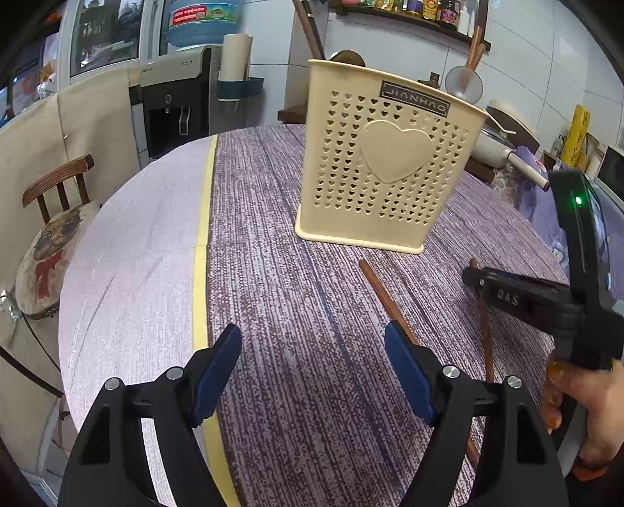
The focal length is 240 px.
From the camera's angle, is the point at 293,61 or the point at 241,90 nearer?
the point at 241,90

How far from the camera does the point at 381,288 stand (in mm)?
181

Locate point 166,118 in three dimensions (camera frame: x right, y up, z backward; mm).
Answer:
(-513, 503, -609)

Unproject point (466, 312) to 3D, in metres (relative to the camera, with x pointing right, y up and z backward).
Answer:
(0.137, -0.045, -0.179)

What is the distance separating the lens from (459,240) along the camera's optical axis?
257mm

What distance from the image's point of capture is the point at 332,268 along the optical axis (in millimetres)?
197

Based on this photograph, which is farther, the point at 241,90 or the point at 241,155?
the point at 241,90

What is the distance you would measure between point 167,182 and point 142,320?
216 mm

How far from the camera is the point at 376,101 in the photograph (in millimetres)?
130

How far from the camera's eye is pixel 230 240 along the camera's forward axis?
20.4cm

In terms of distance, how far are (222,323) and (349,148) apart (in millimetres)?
150

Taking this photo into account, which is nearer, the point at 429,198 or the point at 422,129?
the point at 422,129

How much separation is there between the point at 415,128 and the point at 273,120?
82.6 centimetres

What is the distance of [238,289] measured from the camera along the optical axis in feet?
0.56

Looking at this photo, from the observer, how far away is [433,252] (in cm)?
23.2

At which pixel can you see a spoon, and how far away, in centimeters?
[461,84], 13.3 centimeters

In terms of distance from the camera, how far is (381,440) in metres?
0.10

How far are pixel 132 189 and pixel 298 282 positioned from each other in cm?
28.0
